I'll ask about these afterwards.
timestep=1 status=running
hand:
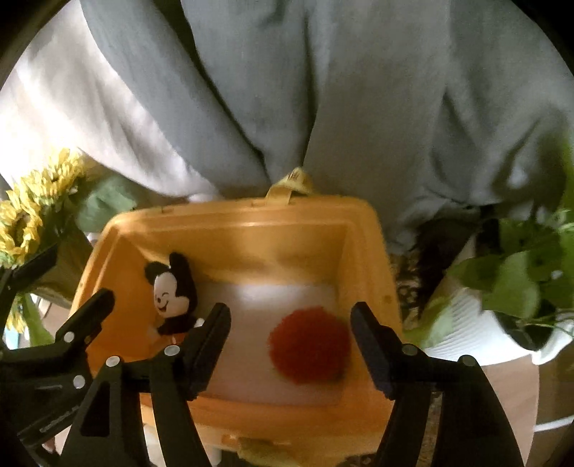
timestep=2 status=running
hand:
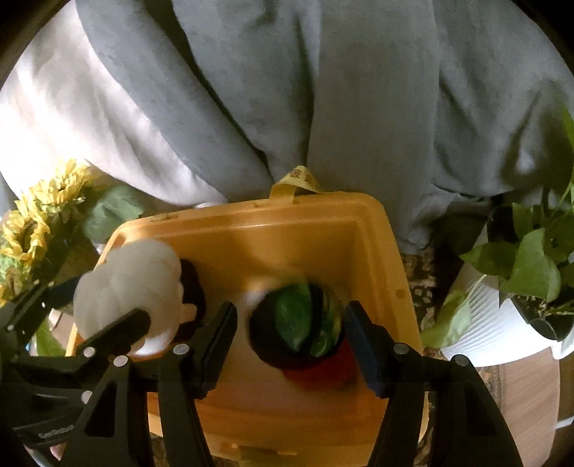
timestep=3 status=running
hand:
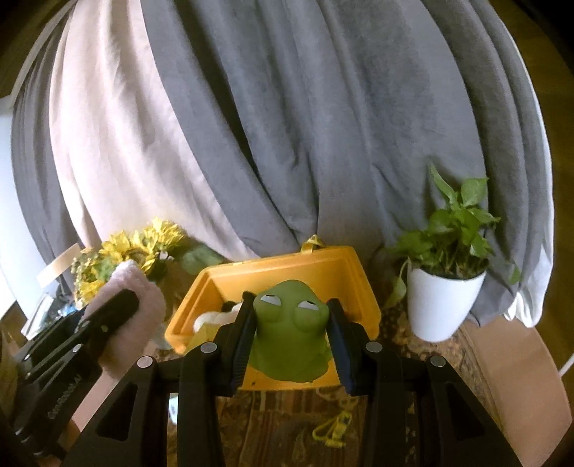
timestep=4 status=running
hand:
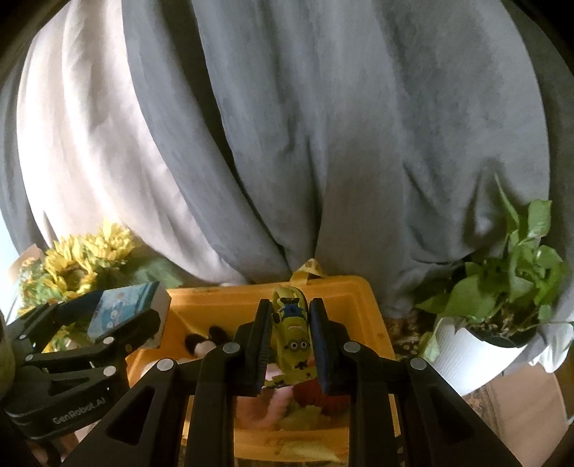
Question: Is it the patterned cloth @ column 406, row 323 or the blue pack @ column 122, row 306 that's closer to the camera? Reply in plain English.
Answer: Of the blue pack @ column 122, row 306 and the patterned cloth @ column 406, row 323, the one nearer the lens is the blue pack.

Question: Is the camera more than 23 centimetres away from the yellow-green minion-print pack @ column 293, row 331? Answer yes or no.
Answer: no

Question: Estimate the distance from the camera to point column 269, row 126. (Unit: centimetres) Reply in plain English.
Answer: Looking through the camera, point column 269, row 126 is about 21.1 centimetres away.

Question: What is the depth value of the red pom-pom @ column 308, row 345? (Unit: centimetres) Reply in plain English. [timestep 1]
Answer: The distance between the lens and the red pom-pom @ column 308, row 345 is 19.0 centimetres.

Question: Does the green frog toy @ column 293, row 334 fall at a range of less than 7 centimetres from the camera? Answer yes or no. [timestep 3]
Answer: no

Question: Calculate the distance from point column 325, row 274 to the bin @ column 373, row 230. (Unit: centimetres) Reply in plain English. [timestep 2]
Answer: As the crow flies, point column 325, row 274 to the bin @ column 373, row 230 is 10.1 centimetres.

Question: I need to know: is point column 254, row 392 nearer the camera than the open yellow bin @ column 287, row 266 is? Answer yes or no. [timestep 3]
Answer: yes

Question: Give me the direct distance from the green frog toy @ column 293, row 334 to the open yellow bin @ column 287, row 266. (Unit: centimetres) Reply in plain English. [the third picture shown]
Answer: The distance from the green frog toy @ column 293, row 334 to the open yellow bin @ column 287, row 266 is 30.4 centimetres.

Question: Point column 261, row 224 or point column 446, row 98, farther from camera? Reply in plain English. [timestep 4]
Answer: As for point column 261, row 224 and point column 446, row 98, the farther away is point column 261, row 224.

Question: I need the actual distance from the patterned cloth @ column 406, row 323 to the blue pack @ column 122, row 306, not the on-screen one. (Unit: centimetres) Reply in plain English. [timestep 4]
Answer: The segment joining the patterned cloth @ column 406, row 323 and the blue pack @ column 122, row 306 has a length of 39.2 centimetres.

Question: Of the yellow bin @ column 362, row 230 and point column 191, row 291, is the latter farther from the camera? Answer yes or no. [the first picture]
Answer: yes

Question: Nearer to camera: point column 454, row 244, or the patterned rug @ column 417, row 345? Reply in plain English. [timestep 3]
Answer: Comparing point column 454, row 244 and the patterned rug @ column 417, row 345, the smaller distance from the camera belongs to point column 454, row 244.

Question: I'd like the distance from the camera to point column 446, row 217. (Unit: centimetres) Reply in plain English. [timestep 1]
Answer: Along the camera's viewing axis, point column 446, row 217 is 26.4 centimetres out.

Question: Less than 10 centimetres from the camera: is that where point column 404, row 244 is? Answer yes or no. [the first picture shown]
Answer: no

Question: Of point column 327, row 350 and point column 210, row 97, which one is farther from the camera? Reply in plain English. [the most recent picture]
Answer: Of point column 210, row 97 and point column 327, row 350, the one with the larger depth is point column 210, row 97.

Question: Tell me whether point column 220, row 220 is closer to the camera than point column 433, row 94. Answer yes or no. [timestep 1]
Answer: no

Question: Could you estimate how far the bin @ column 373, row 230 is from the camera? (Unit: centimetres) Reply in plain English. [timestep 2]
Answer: The camera's distance to the bin @ column 373, row 230 comes out to 16.1 centimetres.

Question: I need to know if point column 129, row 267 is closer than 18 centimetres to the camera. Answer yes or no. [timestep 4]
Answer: no

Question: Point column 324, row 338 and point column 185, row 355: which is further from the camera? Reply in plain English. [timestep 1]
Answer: Of point column 324, row 338 and point column 185, row 355, the one farther from the camera is point column 324, row 338.

